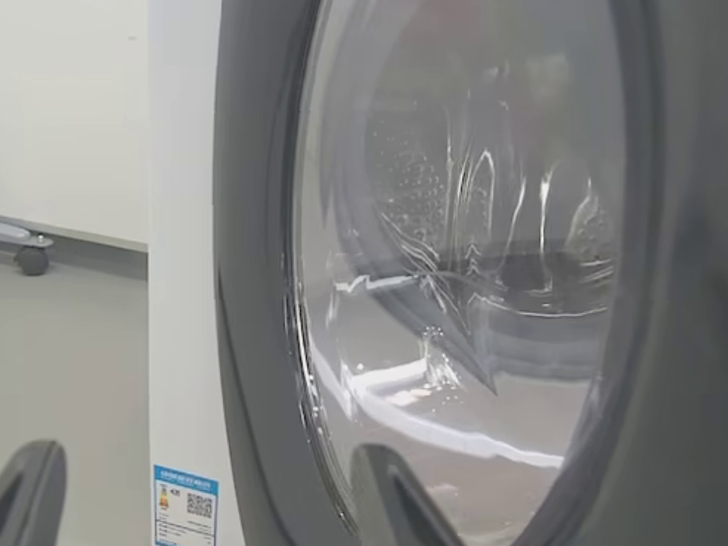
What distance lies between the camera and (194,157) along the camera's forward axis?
468 mm

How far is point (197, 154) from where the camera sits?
1.528 feet

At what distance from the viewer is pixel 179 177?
0.480m

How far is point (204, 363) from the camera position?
0.535 meters

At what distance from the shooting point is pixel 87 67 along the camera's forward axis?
110.3 centimetres

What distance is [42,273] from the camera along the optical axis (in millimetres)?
1087

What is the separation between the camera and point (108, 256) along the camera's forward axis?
1185 millimetres

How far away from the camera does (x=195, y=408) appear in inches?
22.15

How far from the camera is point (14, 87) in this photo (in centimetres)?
113.3
